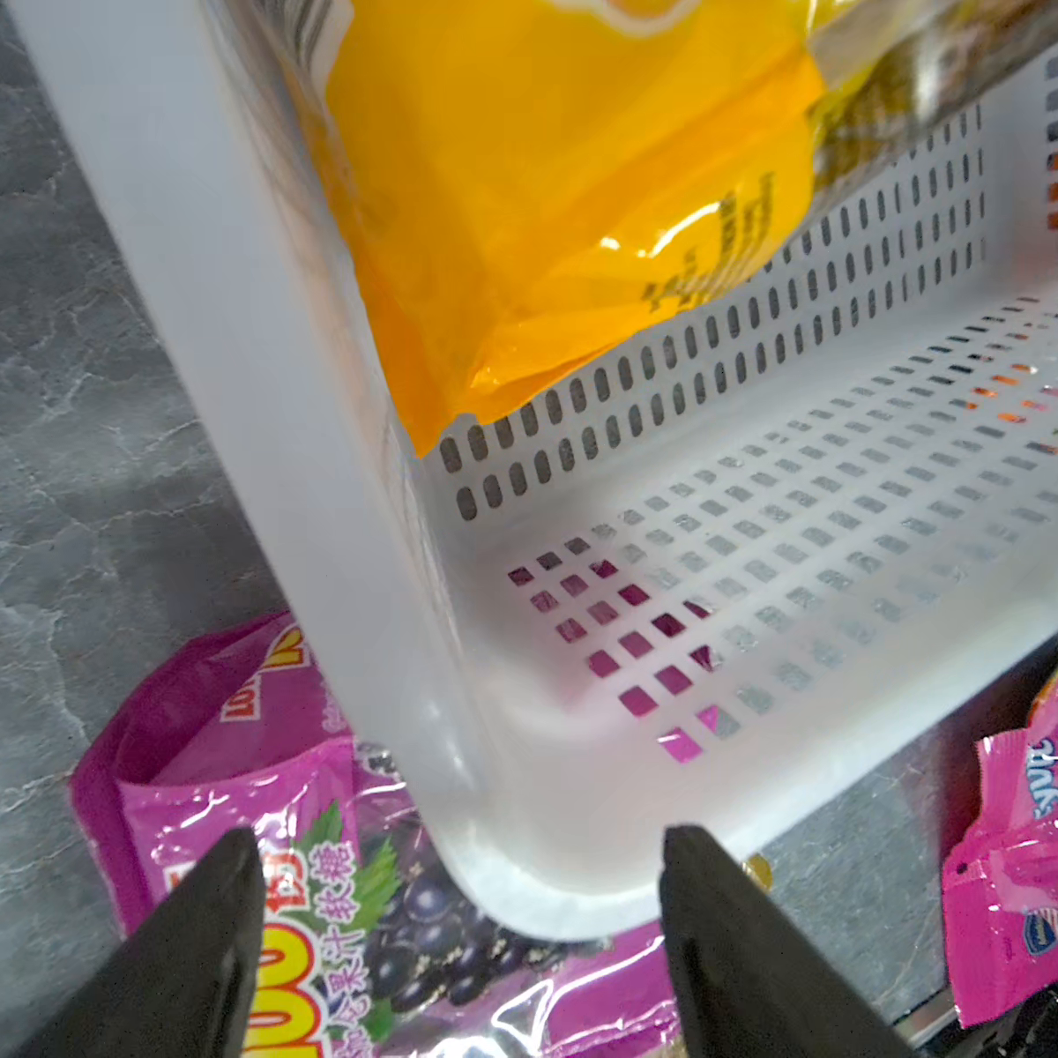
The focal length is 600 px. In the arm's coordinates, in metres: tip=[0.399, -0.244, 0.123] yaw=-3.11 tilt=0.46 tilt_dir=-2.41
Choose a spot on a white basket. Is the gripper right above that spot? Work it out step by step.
White basket: at (850, 523)
Spot straight below the gripper: (447, 841)
Offset right in the image: about 0.126 m
Offset up in the image: about 0.037 m
Image right, in the arm's axes = (cos(yaw), sin(yaw)) = (cos(-3.11), sin(-3.11)) = (-1.000, -0.032)
Image up, in the arm's axes = (-sin(yaw), cos(yaw)) = (0.032, -1.000)
Move = offset right * image right + offset up * image up = 0.126 * (-1.000, -0.032) + 0.037 * (0.032, -1.000) = (-0.125, -0.041) m
Goal = tip + move = (0.399, -0.244) + (-0.125, -0.041) = (0.274, -0.285) m
Length of the move = sqrt((-0.125)^2 + (-0.041)^2) = 0.132 m
Lined up (within 0.02 m)? 0.132 >= 0.02, so no
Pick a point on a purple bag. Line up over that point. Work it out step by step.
Purple bag: at (391, 972)
Spot straight below the gripper: (447, 841)
Offset right in the image: about 0.001 m
Offset up in the image: about -0.063 m
Image right, in the arm's axes = (cos(yaw), sin(yaw)) = (cos(-3.11), sin(-3.11)) = (-1.000, -0.032)
Image up, in the arm's axes = (-sin(yaw), cos(yaw)) = (0.032, -1.000)
Move = offset right * image right + offset up * image up = 0.001 * (-1.000, -0.032) + (-0.063) * (0.032, -1.000) = (-0.003, 0.063) m
Goal = tip + move = (0.399, -0.244) + (-0.003, 0.063) = (0.396, -0.181) m
Length of the move = sqrt((-0.003)^2 + 0.063^2) = 0.063 m
Lined up to begin with (within 0.02 m)? 0.063 >= 0.02, so no
